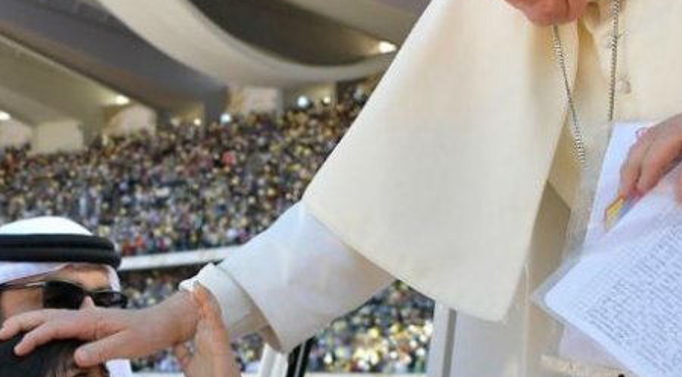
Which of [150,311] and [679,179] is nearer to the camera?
[679,179]

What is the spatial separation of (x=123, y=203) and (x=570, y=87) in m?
27.6

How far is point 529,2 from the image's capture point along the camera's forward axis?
2.41m

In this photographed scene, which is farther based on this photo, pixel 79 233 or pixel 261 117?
pixel 261 117

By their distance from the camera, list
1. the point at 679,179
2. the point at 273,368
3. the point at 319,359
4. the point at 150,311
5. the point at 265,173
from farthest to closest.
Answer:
the point at 265,173 > the point at 319,359 > the point at 273,368 > the point at 150,311 > the point at 679,179

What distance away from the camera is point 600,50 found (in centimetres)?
251

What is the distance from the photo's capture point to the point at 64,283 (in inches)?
134

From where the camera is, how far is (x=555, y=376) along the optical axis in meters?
2.49

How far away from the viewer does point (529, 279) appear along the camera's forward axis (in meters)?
2.62

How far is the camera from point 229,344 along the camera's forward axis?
8.37ft

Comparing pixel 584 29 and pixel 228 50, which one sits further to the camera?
pixel 228 50

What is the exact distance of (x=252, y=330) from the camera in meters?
2.68

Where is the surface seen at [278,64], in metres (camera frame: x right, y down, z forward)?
(-1.20, -2.38, 27.88)

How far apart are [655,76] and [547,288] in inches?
28.7

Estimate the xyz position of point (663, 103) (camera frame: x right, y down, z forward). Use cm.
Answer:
(51, -14, 240)

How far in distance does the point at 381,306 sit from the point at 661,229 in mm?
18049

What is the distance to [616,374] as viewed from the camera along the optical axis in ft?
5.99

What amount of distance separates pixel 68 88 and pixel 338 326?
1524 cm

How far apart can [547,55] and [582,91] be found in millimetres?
90

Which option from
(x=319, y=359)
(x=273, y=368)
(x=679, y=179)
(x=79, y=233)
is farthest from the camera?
(x=319, y=359)

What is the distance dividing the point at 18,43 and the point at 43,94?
1491 millimetres

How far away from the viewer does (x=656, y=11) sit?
241 cm

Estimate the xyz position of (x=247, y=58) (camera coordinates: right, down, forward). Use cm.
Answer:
(-178, -249, 2777)
